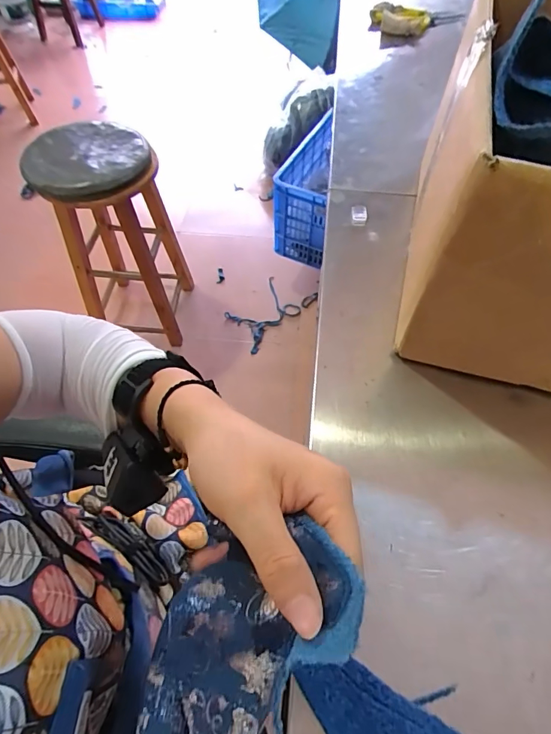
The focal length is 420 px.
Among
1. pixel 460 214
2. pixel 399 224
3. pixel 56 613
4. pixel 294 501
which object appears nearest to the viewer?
pixel 294 501

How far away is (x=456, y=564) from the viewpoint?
0.312 meters

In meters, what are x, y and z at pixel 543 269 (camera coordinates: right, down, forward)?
(0.179, -0.065, 0.283)

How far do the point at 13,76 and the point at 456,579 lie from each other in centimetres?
289.0

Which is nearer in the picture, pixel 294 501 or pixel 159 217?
pixel 294 501

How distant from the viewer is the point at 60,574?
0.267 metres

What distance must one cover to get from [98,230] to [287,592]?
1.383 metres

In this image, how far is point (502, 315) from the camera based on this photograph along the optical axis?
1.063 ft

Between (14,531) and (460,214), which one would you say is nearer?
(14,531)

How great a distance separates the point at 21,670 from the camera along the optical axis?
217 mm

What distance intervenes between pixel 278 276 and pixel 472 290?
1334 mm

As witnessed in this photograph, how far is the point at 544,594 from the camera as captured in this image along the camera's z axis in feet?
0.982

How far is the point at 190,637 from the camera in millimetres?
174

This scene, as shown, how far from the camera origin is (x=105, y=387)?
0.998ft

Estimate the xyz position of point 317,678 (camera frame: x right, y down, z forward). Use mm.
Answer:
(26, 197, 268)

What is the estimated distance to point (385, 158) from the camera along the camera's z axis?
0.610 m

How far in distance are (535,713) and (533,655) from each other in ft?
0.102

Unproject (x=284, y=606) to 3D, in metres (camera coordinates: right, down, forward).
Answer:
(0.003, 0.093, 0.164)

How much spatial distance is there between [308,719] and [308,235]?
1.204 m

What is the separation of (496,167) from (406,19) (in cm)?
84.2

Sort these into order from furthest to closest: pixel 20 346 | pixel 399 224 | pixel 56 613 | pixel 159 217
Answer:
pixel 159 217 > pixel 399 224 > pixel 20 346 > pixel 56 613

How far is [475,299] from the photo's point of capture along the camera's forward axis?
12.62 inches

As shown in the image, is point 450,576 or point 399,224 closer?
point 450,576
